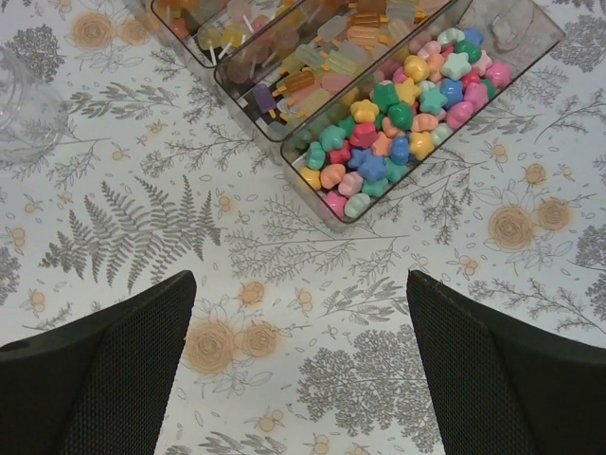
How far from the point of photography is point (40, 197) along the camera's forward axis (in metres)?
0.325

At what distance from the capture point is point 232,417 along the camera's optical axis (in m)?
0.301

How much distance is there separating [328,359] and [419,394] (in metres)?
0.081

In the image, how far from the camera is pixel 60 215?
0.323m

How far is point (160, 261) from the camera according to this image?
318 millimetres

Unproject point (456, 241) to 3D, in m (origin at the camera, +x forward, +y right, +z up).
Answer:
(0.324, 0.134, -0.008)

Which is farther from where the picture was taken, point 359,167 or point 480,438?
point 359,167

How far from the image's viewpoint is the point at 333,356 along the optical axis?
1.014ft

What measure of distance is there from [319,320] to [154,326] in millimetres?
217

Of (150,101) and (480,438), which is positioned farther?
(150,101)

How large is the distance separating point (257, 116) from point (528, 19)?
0.236 m

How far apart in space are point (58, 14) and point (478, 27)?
15.54 inches

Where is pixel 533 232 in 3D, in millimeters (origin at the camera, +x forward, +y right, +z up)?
(326, 204, -1)

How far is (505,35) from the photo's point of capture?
31.8cm

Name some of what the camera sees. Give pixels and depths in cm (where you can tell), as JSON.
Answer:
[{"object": "clear plastic box", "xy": [530, 43]}, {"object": "candies", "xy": [398, 122], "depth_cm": 30.4}]

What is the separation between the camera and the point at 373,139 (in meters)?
0.311

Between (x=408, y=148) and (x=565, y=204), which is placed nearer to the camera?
(x=408, y=148)

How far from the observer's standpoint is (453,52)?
0.327 meters
